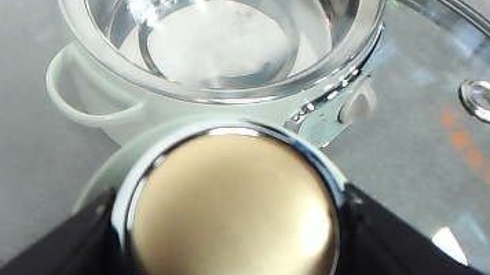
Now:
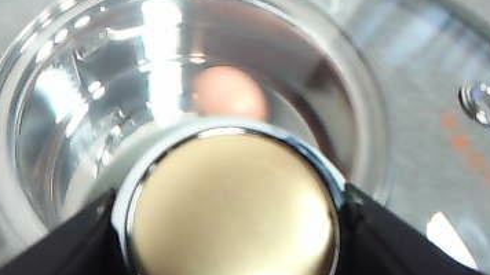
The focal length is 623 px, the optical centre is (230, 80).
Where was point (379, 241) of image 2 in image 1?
on the gripper
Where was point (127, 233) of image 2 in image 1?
moved
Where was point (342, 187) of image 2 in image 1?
on the gripper
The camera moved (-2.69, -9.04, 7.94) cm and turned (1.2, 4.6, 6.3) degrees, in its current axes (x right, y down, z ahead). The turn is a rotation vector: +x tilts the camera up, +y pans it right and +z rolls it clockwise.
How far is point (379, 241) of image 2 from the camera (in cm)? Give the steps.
In image 1: it moves with the camera, so can't triangulate
Depth by eye ~ 10.3 cm
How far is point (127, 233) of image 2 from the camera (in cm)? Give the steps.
In image 1: it moved, so can't triangulate
Depth by eye ~ 10.8 cm
